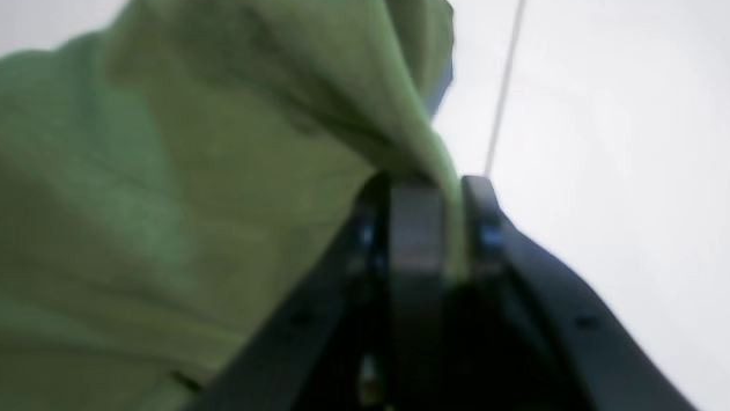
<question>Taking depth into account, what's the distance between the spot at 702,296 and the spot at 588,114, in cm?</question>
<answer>The distance separating the spot at 702,296 and the spot at 588,114 is roughly 6.4 centimetres.</answer>
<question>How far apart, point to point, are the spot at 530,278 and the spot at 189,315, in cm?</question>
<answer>The distance separating the spot at 530,278 and the spot at 189,315 is roughly 10.2 centimetres.</answer>
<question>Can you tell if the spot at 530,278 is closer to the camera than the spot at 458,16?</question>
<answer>Yes.</answer>
